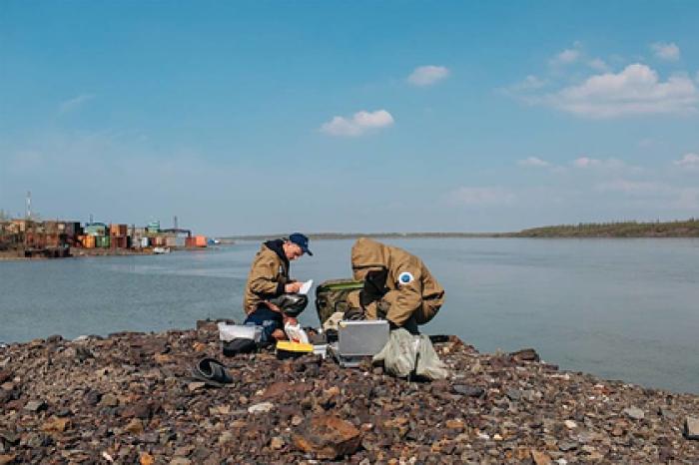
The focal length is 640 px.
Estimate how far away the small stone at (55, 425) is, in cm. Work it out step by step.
Endpoints: (41, 425), (69, 425)
True size ≈ 18.3 cm
Apparent size = 69 − 41 = 28 px
Distance from the camera = focal length × true size / apparent size = 640 × 18.3 / 28 = 418.3 cm
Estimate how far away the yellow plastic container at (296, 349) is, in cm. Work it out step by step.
Endpoints: (275, 350), (313, 347)
True size ≈ 34.3 cm
Apparent size = √((313 − 275)² + (350 − 347)²) = 38 px
Distance from the camera = focal length × true size / apparent size = 640 × 34.3 / 38 = 577.7 cm
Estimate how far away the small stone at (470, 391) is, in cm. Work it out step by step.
Endpoints: (451, 388), (484, 392)
True size ≈ 25.1 cm
Apparent size = √((484 − 451)² + (392 − 388)²) = 33 px
Distance from the camera = focal length × true size / apparent size = 640 × 25.1 / 33 = 486.8 cm
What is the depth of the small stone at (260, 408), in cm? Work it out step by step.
Endpoints: (247, 409), (273, 406)
True size ≈ 18.7 cm
Apparent size = √((273 − 247)² + (409 − 406)²) = 26 px
Distance from the camera = focal length × true size / apparent size = 640 × 18.7 / 26 = 460.3 cm
